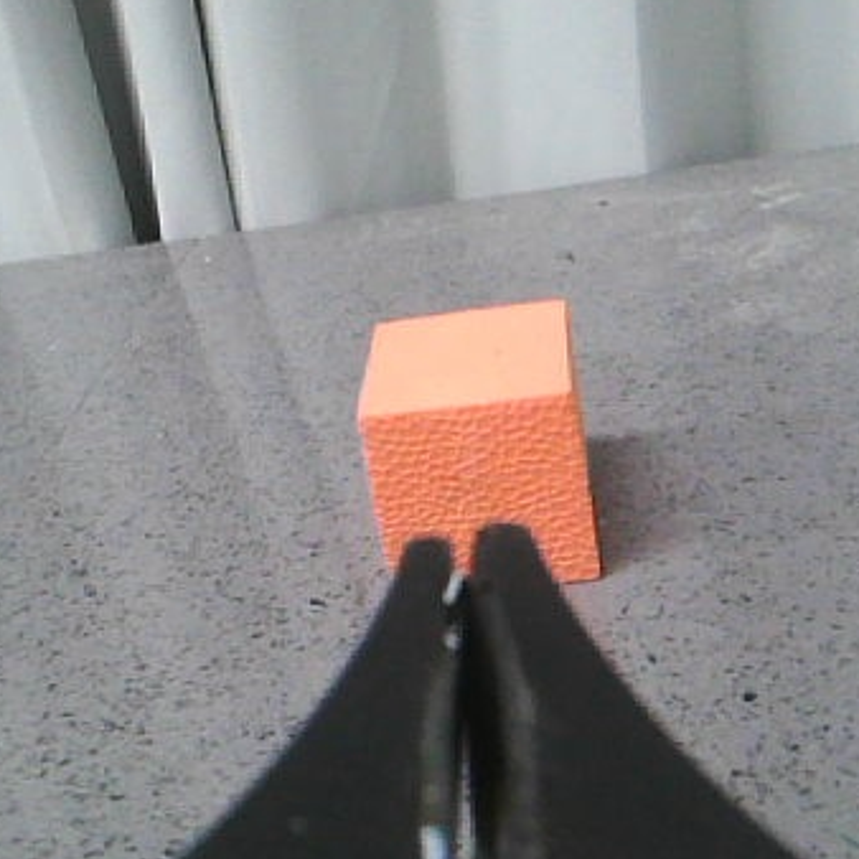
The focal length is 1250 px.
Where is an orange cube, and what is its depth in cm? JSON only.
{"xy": [466, 407], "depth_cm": 32.8}
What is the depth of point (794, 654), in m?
0.308
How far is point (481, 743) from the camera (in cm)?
9.2
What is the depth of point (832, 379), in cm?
43.4
